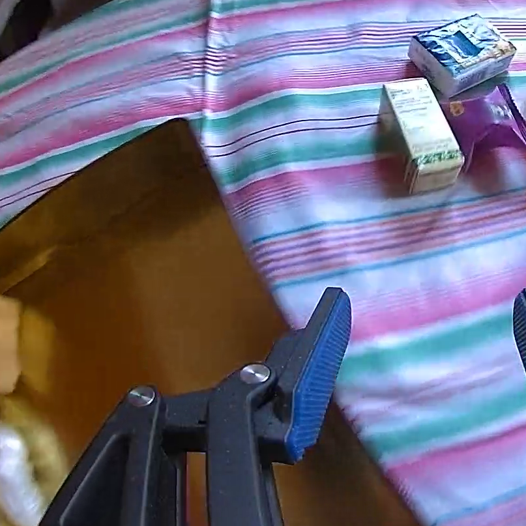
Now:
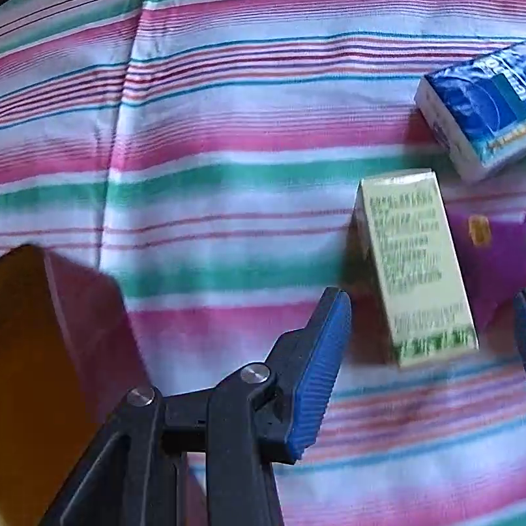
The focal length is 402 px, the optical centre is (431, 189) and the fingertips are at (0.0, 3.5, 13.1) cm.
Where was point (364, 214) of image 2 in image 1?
[387, 101]
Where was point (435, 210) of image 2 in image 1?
[429, 95]
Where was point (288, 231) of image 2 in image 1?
[339, 127]
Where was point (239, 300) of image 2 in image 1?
[311, 165]
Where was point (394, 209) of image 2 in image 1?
[405, 95]
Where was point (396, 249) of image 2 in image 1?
[408, 112]
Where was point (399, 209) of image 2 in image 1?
[408, 95]
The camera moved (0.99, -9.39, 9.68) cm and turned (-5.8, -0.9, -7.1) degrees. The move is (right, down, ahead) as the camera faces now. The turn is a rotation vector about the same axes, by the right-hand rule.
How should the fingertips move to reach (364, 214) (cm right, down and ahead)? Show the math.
Match in image 1: (387, 101)
Lens distortion: small
Without the rotation = (387, 101) rotated by (5.8, 0.9, 7.1) degrees = (406, 53)
Parallax in y = 53 − 214 = -161 px
Pixels from centre = 53 − 189 = -136 px
Depth = (focal length × move down − pixels from centre × move ahead) / parallax = (402 × (-9.39) − (-136) × 9.68) / (-161) = (-3774.78 − (-1316.48)) / (-161) = -2458.3 / (-161) = 15.3 cm
Right of the camera = (x − centre x) × depth / focal length = (364 − 431) × 15.3 / 402 = -2.6 cm
Down from the camera = (y − centre y) × depth / focal length = (214 − 189) × 15.3 / 402 = 1.0 cm
Offset = (right, down, depth) − fingertips = (-2.6, 1.0, 15.3) − (0.0, 3.5, 13.1) = (-2.6, -2.5, 2.2) cm
Between the fingers? no
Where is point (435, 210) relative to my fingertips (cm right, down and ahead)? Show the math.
Match in image 1: (429, 95)
Lens distortion: small
Without the rotation = (429, 95) rotated by (5.8, 0.9, 7.1) degrees = (450, 52)
Parallax in y = 52 − 210 = -158 px
Pixels from centre = 52 − 189 = -137 px
Depth = (focal length × move down − pixels from centre × move ahead) / parallax = (402 × (-9.39) − (-137) × 9.68) / (-158) = (-3774.78 − (-1326.16)) / (-158) = -2448.62 / (-158) = 15.5 cm
Right of the camera = (x − centre x) × depth / focal length = (435 − 431) × 15.5 / 402 = 0.2 cm
Down from the camera = (y − centre y) × depth / focal length = (210 − 189) × 15.5 / 402 = 0.8 cm
Offset = (right, down, depth) − fingertips = (0.2, 0.8, 15.5) − (0.0, 3.5, 13.1) = (0.2, -2.7, 2.4) cm
Between the fingers? no
